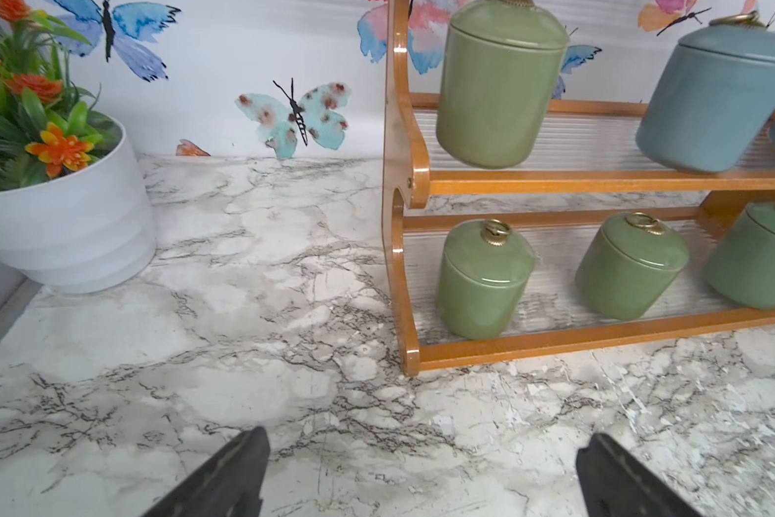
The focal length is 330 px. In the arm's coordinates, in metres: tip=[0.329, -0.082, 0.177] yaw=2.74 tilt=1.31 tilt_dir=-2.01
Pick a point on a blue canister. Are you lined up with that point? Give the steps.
Blue canister: pixel (732, 67)
Where the gripper would land, going straight down: below the image
Gap right in the image ≈ 0.194 m
Gap up in the image ≈ 0.195 m
Image right, in the arm's axes = (cos(yaw), sin(yaw)) = (cos(2.74), sin(2.74)) = (-0.920, 0.391)
Image up, in the arm's axes = (-sin(yaw), cos(yaw)) = (-0.391, -0.920)
Move = gap right × image right + gap up × image up = 0.194 × (-0.920, 0.391) + 0.195 × (-0.391, -0.920) = (-0.255, -0.104) m
Goal = tip + move = (0.329, -0.082) + (-0.255, -0.104) = (0.074, -0.186) m
Distance to move = √((-0.255)² + (-0.104)²) = 0.275 m
Lined up (within 0.02 m)? 0.275 ≥ 0.02, so no
